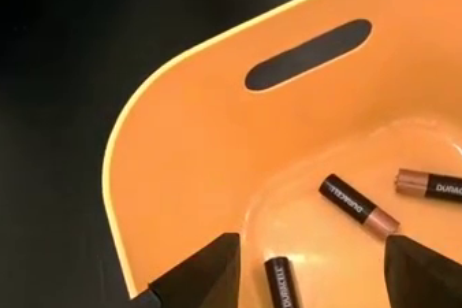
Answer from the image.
The along-axis distance from the fingertips to the dark copper-ended battery near (279,274) works out to 123 millimeters.
In image space, the end effector points at the dark copper-ended battery near (279,274) after moving down.
The side-to-side move that centers the gripper on the dark copper-ended battery near (279,274) is 7 millimeters left.
